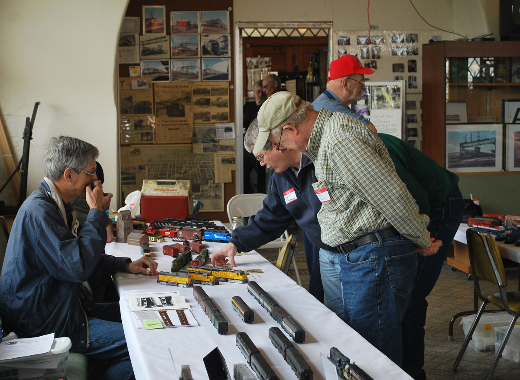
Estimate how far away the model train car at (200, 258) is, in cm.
246.2
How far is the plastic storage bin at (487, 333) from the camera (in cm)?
341.4
